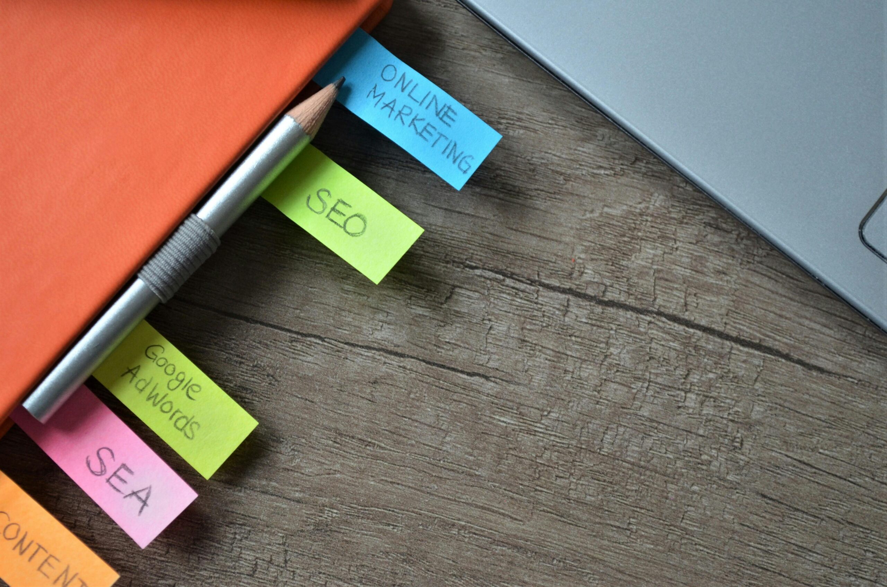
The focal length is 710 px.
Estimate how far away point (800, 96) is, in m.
0.165
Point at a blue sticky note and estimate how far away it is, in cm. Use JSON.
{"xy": [410, 108], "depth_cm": 17.5}
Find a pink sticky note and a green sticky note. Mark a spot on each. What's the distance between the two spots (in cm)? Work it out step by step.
Pink sticky note: at (110, 464), depth ≈ 16.7 cm
Green sticky note: at (176, 400), depth ≈ 17.0 cm
Offset in the image plane ≈ 2.0 cm
Depth offset = 17.0 - 16.7 = 0.3 cm
Distance = sqrt(offset in the image plane^2 + depth offset^2) = sqrt(2.0^2 + 0.3^2) = 2.0 cm
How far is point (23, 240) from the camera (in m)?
0.161
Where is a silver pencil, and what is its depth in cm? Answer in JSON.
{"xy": [182, 248], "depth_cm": 16.3}
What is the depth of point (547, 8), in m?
0.167
